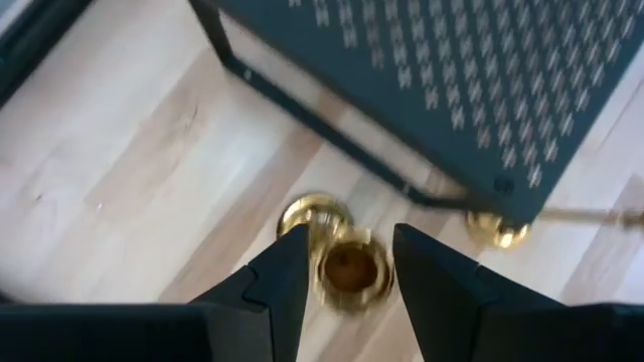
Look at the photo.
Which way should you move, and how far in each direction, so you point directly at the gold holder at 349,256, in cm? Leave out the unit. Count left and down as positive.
[+0.0, +1.5]
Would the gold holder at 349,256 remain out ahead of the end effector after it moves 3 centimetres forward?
No
